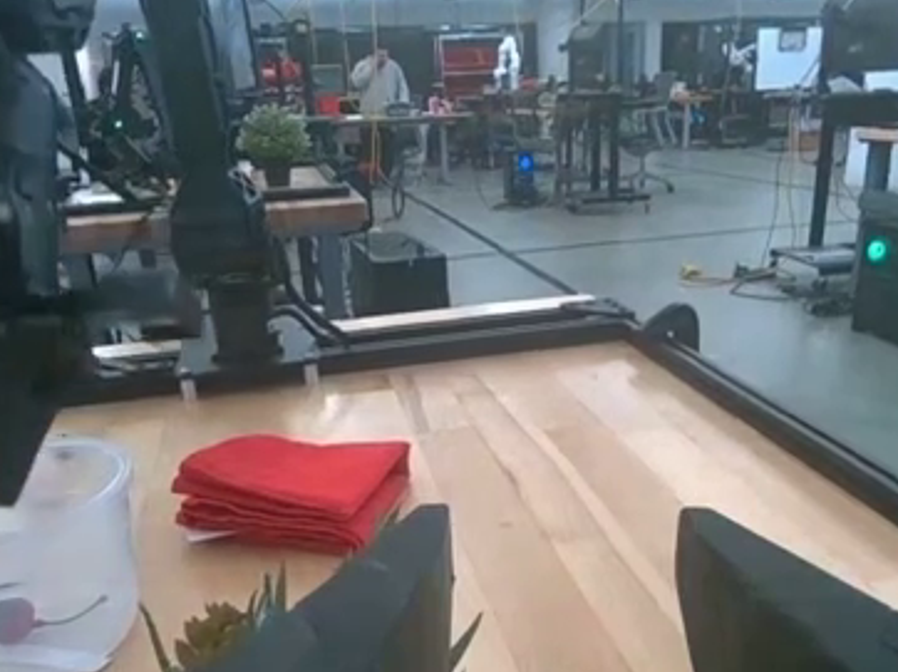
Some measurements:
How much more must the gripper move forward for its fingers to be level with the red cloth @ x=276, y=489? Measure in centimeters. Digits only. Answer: 33.9
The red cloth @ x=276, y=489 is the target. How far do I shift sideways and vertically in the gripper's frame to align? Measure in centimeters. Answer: 14.3 to the left / 15.1 down
